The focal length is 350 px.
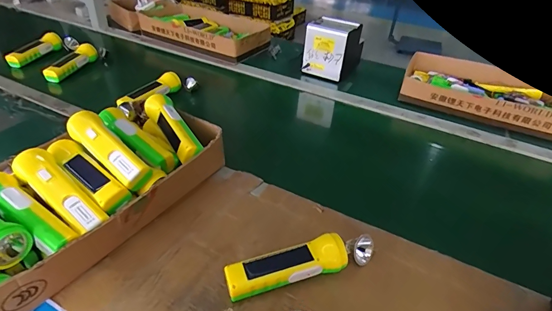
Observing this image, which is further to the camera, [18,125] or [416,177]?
[416,177]

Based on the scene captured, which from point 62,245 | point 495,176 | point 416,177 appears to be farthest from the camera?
point 416,177

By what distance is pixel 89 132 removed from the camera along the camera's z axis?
20.64 inches

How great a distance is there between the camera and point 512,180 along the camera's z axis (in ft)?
3.08

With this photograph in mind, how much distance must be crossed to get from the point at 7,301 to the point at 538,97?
113.9 centimetres

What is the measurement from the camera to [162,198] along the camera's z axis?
0.54m

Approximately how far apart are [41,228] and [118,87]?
792 millimetres

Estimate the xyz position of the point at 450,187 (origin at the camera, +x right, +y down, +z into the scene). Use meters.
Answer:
(0.517, 0.095, 1.032)

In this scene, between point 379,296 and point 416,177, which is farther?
point 416,177

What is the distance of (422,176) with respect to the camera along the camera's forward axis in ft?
3.46

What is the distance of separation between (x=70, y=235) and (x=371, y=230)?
431 mm

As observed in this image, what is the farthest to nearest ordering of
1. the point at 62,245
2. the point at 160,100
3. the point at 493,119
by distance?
1. the point at 493,119
2. the point at 160,100
3. the point at 62,245

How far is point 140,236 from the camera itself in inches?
20.72

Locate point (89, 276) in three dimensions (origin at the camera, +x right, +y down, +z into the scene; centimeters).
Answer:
(-25.1, 16.3, 46.8)

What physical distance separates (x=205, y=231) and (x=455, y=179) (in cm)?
79.6

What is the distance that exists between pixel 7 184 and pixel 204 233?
271mm

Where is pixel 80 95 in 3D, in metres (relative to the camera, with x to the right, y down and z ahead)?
(-0.565, -0.174, 1.007)

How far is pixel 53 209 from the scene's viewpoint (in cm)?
46.5

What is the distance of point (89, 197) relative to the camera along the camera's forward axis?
0.48 metres

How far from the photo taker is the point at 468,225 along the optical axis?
1.02 meters

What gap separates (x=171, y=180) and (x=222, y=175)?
0.421 ft

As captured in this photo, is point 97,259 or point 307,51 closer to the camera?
point 97,259

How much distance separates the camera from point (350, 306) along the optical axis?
1.518 ft
